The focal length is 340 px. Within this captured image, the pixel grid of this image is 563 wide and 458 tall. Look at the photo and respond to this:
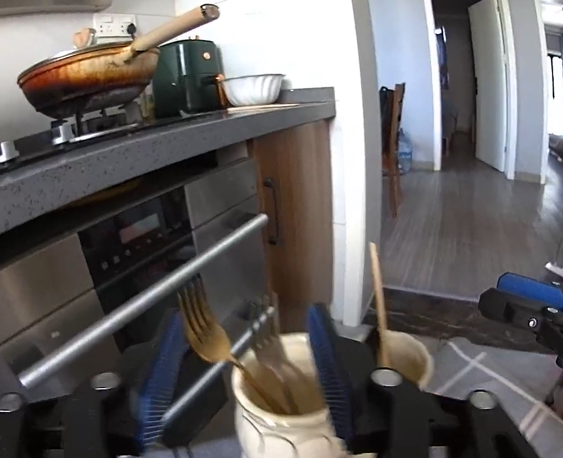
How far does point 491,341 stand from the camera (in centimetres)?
103.1

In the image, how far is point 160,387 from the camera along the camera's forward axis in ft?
0.267

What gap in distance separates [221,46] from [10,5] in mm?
723

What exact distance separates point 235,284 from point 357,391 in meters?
0.586

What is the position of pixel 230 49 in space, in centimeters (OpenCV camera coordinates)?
(-16.1, -62.0, 104.1)

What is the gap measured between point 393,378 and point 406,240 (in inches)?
74.86

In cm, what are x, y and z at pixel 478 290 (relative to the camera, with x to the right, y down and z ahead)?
(89.9, 27.2, 133.4)

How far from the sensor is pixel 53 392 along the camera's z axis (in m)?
0.309

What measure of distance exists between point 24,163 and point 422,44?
11.550 ft

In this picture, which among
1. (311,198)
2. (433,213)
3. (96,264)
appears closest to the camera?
(96,264)

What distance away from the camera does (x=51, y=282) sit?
31.1 centimetres

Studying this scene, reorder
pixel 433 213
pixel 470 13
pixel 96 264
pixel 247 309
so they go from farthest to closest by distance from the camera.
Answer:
pixel 470 13, pixel 433 213, pixel 247 309, pixel 96 264

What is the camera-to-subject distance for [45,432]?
0.055m

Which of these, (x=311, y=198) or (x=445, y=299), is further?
(x=445, y=299)

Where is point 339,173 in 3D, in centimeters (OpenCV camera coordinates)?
(18.3, -17.4, 104.8)

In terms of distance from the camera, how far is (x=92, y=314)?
36.4 centimetres

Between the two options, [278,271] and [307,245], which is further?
[307,245]

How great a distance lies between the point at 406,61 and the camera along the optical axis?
9.753 feet

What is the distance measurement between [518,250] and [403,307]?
965 millimetres

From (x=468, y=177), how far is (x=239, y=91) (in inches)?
115.66

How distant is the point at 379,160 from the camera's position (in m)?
1.198

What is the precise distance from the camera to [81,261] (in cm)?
34.5

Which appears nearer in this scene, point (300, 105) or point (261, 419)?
point (261, 419)
